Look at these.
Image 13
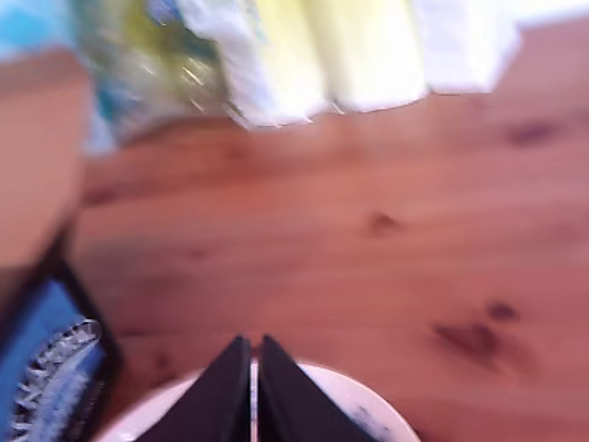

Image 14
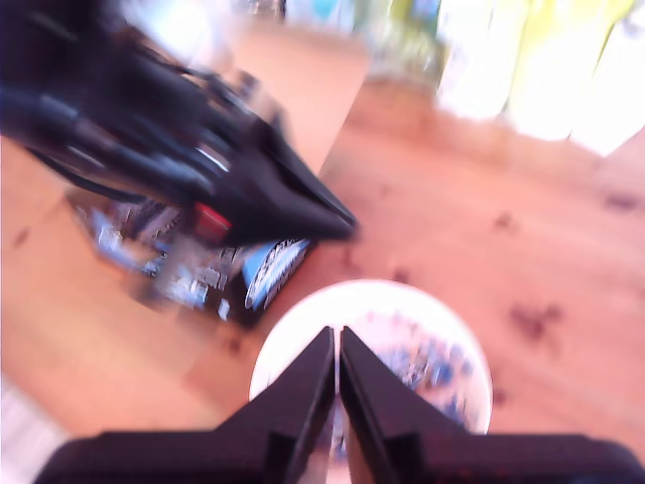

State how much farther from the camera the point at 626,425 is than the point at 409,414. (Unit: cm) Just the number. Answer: 29.3
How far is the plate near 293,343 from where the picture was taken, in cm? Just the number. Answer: 41.7
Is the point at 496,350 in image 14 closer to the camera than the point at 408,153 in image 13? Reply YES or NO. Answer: YES
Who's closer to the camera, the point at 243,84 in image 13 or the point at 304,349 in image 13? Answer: point at 304,349 in image 13
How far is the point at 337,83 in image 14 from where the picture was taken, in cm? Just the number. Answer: 48.3
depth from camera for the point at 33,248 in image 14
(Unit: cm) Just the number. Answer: 55.1
